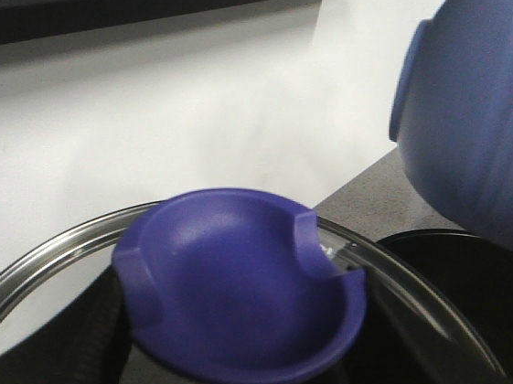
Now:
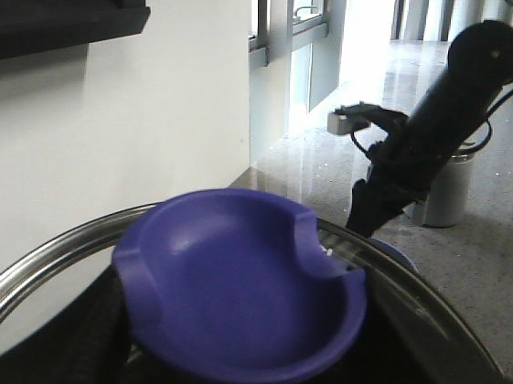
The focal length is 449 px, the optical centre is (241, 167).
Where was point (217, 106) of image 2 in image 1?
hidden
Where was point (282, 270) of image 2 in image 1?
moved
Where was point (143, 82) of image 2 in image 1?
[355, 32]
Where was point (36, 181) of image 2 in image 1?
[272, 108]
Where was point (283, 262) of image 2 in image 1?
moved
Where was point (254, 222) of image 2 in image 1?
moved
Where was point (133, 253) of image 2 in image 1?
on the gripper
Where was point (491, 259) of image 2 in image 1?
out of view
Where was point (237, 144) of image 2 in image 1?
hidden
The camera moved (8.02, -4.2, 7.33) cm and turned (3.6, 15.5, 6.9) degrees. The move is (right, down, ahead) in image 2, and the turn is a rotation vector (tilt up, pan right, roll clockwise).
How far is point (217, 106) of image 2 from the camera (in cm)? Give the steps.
In image 1: hidden, so can't triangulate
Depth by eye ≈ 69.9 cm
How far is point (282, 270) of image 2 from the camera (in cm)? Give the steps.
In image 1: it moved, so can't triangulate
Depth by eye ≈ 10.9 cm
